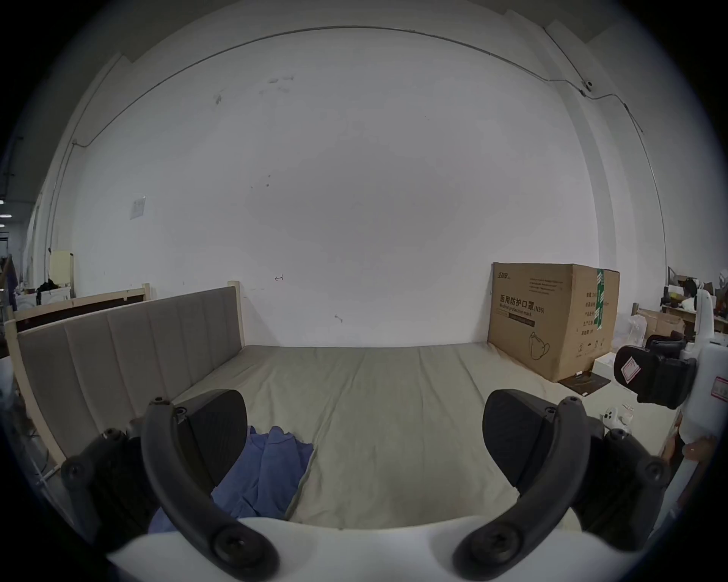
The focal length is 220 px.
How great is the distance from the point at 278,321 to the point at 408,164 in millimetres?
1154

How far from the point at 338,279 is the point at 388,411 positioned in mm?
721

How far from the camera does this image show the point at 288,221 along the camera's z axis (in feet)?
3.557

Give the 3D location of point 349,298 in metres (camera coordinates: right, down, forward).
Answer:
(-0.082, 0.036, 1.143)

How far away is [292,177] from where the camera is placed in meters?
1.056

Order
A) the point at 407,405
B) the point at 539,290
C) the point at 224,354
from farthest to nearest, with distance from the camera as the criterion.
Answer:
the point at 224,354, the point at 539,290, the point at 407,405

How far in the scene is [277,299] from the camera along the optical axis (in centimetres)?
112.9

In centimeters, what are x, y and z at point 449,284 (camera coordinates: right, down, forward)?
(47.9, -4.3, 115.6)

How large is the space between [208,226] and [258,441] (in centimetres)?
122.3

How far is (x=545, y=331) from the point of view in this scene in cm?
71.5

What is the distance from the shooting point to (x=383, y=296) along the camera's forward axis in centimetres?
114.8

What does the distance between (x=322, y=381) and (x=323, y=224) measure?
2.546ft

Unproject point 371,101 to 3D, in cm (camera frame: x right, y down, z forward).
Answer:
(4.3, -120.0, 101.0)

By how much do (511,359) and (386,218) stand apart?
0.986m

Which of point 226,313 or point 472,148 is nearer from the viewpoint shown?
point 226,313

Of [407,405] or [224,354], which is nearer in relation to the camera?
[407,405]

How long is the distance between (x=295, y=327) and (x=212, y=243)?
73.0 cm

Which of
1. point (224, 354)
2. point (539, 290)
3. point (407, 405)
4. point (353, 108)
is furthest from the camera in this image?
point (353, 108)

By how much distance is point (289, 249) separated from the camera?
1.102m

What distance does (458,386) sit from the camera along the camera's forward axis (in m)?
0.710

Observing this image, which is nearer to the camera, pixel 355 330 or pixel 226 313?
pixel 226 313

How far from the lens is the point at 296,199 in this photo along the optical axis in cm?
107.2

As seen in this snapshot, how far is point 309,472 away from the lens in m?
0.351
